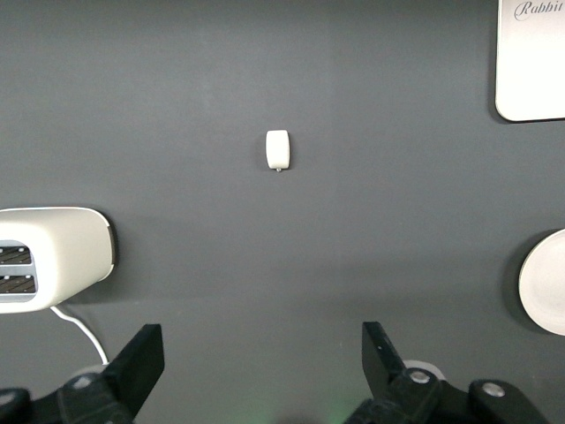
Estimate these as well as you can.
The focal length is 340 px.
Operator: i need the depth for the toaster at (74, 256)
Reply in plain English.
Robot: The camera sees the toaster at (74, 256) at a depth of 19.8 inches.
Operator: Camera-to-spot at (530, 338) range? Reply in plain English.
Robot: The spot at (530, 338) sits 24.5 inches from the camera.
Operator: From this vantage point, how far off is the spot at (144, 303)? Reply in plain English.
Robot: The range from the camera to the spot at (144, 303) is 24.9 inches.
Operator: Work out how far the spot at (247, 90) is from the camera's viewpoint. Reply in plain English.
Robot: Relative to the camera, the spot at (247, 90) sits at a depth of 22.6 inches.
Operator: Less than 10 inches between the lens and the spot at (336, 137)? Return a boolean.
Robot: false
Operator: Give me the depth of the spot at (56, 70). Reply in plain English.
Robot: Measured from the camera, the spot at (56, 70) is 22.7 inches away.
